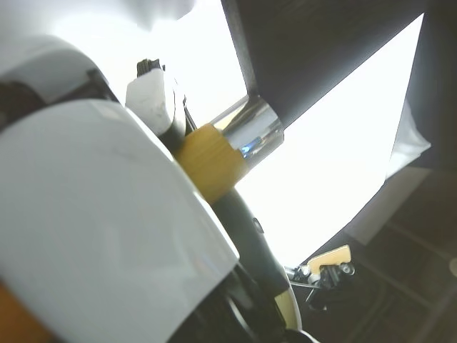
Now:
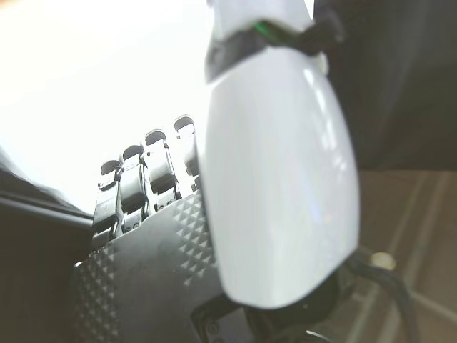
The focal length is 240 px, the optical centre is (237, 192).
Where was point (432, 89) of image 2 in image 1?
out of view
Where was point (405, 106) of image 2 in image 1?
out of view
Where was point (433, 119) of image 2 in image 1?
out of view
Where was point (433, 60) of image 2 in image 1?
out of view
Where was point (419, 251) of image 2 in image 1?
out of view
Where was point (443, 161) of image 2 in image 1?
out of view
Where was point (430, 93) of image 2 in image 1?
out of view
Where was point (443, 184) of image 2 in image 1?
out of view
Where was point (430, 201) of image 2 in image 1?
out of view
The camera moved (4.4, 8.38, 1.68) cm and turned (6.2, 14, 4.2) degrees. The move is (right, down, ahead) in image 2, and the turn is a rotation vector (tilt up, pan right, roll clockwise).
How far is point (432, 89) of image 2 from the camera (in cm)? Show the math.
Match in image 1: out of view, so can't triangulate
Depth by eye ≈ 74.4 cm
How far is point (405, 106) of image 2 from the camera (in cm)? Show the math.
Match in image 1: out of view, so can't triangulate
Depth by eye ≈ 80.4 cm
